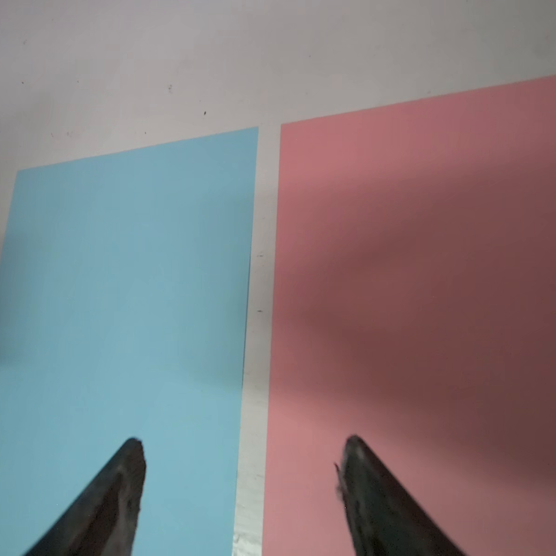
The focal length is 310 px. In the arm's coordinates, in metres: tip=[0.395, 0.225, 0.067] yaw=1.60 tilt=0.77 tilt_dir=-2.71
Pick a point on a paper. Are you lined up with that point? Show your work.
Paper: pixel (113, 357)
Where the gripper would land if lowered vertically: (294, 420)
Error right in the image ≈ -0.108 m
Error up in the image ≈ 0.026 m
Image right, in the arm's axes = (cos(yaw), sin(yaw)) = (cos(1.60), sin(1.60)) = (-0.029, 1.000)
Image up, in the arm's axes = (-sin(yaw), cos(yaw)) = (-1.000, -0.029)
Move = error right × image right + error up × image up = -0.108 × (-0.029, 1.000) + 0.026 × (-1.000, -0.029) = (-0.023, -0.109) m
Goal = tip + move = (0.395, 0.225) + (-0.023, -0.109) = (0.372, 0.116) m
Distance to move = √((-0.023)² + (-0.109)²) = 0.111 m
Lined up (within 0.02 m)? 0.111 ≥ 0.02, so no
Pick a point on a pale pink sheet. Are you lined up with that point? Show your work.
Pale pink sheet: pixel (477, 319)
Where the gripper would land if lowered vertically: (294, 420)
Error right in the image ≈ 0.076 m
Error up in the image ≈ 0.042 m
Image right, in the arm's axes = (cos(yaw), sin(yaw)) = (cos(1.60), sin(1.60)) = (-0.029, 1.000)
Image up, in the arm's axes = (-sin(yaw), cos(yaw)) = (-1.000, -0.029)
Move = error right × image right + error up × image up = 0.076 × (-0.029, 1.000) + 0.042 × (-1.000, -0.029) = (-0.044, 0.075) m
Goal = tip + move = (0.395, 0.225) + (-0.044, 0.075) = (0.351, 0.300) m
Distance to move = √((-0.044)² + 0.075²) = 0.087 m
Lined up (within 0.02 m)? 0.087 ≥ 0.02, so no
